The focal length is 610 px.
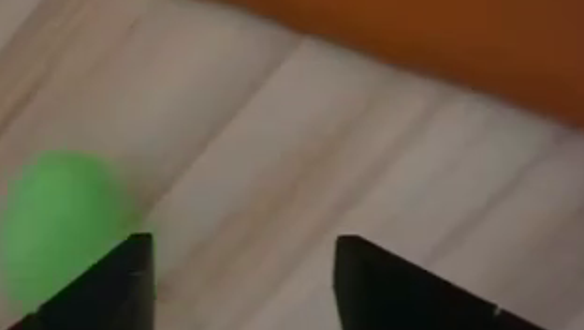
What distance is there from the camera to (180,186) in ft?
0.79

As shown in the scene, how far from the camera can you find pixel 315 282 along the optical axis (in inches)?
9.53

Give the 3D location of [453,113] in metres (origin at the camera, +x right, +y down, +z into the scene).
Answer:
(0.060, -0.020, 0.243)

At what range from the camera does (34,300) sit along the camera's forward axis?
0.24 m

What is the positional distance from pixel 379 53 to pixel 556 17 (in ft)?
0.20

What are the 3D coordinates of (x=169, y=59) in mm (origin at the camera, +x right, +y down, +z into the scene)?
(-50, -43, 240)

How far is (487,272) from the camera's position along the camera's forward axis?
24.3 cm

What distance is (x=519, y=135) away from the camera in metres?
0.24

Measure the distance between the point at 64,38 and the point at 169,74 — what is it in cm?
4.7

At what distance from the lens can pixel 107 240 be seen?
0.776ft

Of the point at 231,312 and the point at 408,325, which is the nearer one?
the point at 408,325

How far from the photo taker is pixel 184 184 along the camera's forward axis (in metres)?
0.24

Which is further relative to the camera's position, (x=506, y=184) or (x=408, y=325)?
(x=506, y=184)

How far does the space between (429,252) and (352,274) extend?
151 mm

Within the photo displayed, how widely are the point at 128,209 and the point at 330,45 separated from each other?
0.10 m

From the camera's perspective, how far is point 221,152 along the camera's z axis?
0.24m

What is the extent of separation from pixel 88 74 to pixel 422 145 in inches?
5.32

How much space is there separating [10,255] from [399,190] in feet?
0.53

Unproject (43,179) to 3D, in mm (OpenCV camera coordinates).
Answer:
(-102, 6, 236)

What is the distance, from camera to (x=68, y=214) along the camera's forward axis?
235 mm
